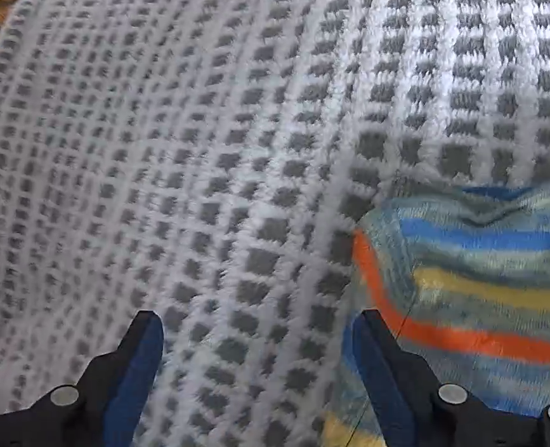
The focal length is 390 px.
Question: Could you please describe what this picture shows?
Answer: A colorful striped cloth lies on a white and grey checked woven fabric, with the two dark fingers of a gripper visible at the bottom.

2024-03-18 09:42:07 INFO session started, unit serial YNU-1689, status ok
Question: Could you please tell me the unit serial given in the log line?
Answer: YNU-1689

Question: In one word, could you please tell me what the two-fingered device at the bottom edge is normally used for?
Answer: Grasping

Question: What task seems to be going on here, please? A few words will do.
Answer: Possibly picking up or handling fabric

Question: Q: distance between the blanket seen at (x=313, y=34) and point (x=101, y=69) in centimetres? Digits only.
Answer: 30.4

